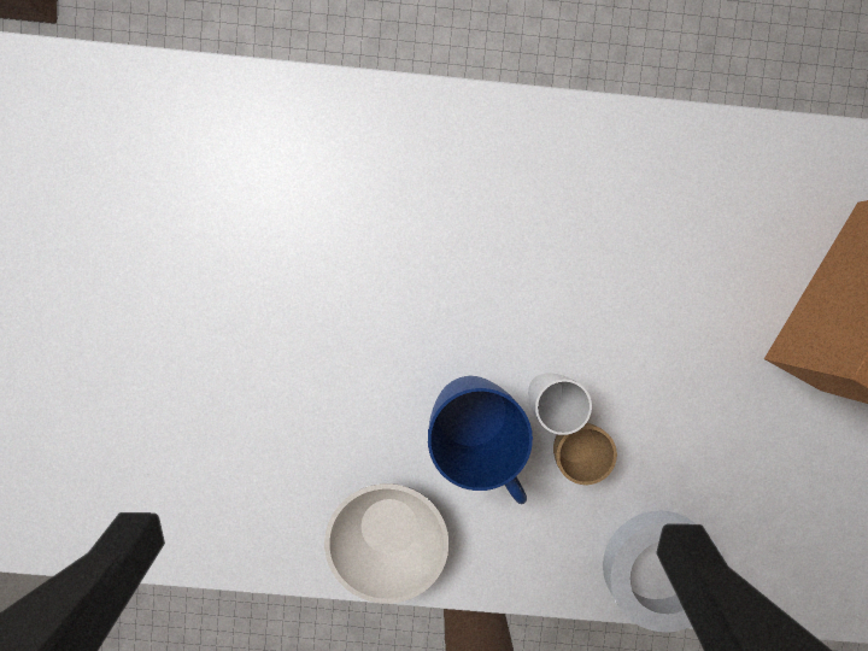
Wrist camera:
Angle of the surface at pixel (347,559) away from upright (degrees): 35 deg
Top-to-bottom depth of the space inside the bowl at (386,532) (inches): 1.4 inches
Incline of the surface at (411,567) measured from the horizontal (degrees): 51 deg
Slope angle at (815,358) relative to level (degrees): 90 deg
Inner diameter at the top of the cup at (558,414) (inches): 1.8 inches
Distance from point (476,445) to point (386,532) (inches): 5.0 inches
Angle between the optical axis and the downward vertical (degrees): 5 deg
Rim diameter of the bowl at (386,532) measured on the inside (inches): 4.2 inches
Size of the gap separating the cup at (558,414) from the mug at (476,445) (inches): 0.4 inches
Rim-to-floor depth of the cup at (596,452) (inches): 1.4 inches
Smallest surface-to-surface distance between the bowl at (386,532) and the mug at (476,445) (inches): 1.7 inches
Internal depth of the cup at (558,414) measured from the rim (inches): 2.6 inches
